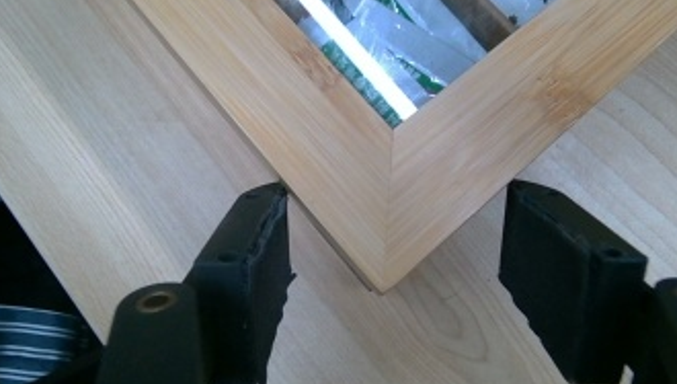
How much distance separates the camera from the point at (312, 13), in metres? Approx. 0.139 m
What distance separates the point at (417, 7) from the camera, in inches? Approx. 5.4 in
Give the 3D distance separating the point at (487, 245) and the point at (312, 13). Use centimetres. Approx. 11.7 cm
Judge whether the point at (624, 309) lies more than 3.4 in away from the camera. No
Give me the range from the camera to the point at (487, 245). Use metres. Approx. 0.188 m
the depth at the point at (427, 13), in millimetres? Approx. 135 mm
